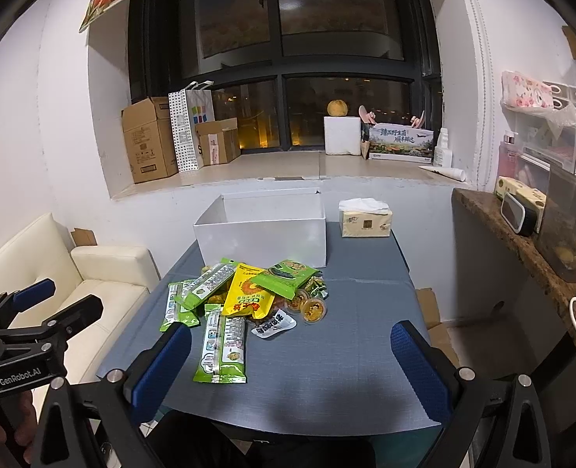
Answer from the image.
Input: Camera-to-tissue box at (366, 218) range, in millimeters?
Output: ~600 millimeters
Input: Camera-wise, the grey table at (364, 336) or pixel (238, 215), which is closer?
Output: the grey table at (364, 336)
Input: What's the distance to the open white box at (262, 240) from the camera position, in millimeters?
Output: ~504 millimeters
Input: how far the white sachet at (274, 326) from pixel (405, 223)
Use millimeters.
Output: ~599 millimeters
Input: Give me the range from the camera to the small green bag at (288, 277). Use millimeters.
Output: ~414 millimeters
Input: Depth comparison between pixel (378, 354) and pixel (173, 308): which is farther?
Output: pixel (173, 308)
Input: does pixel (405, 223) sit closer to the lens than the yellow sunflower-seed bag at (248, 295) does
Answer yes or no.
Output: no
